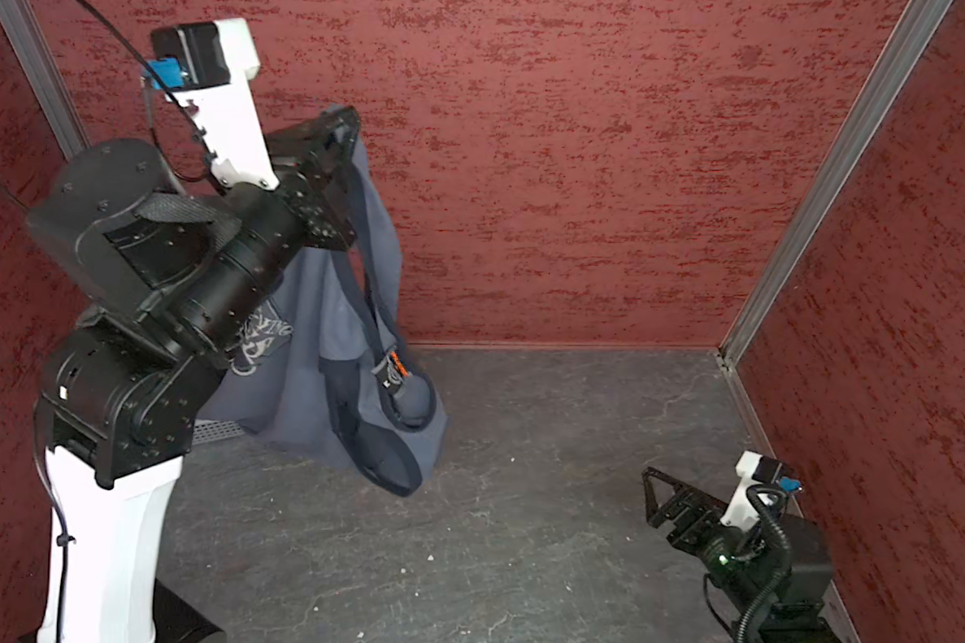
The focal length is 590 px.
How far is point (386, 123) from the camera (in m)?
0.903
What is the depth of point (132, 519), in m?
0.360
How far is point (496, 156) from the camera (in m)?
0.941
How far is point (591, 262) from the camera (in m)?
1.104
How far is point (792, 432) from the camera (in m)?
1.092
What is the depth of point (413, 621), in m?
0.881
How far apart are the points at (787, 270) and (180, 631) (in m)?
1.159
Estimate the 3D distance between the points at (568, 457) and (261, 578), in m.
0.572
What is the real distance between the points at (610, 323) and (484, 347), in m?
0.268
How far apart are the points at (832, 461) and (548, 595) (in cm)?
53.1
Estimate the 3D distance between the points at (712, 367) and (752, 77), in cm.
55.5
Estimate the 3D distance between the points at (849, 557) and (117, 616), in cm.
104.1
